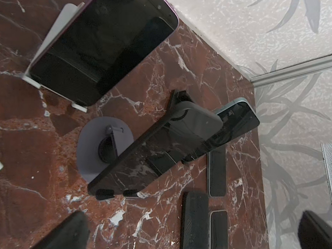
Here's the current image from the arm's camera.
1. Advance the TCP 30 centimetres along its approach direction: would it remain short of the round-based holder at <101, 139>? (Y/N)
N
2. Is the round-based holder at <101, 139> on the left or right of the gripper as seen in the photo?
Left
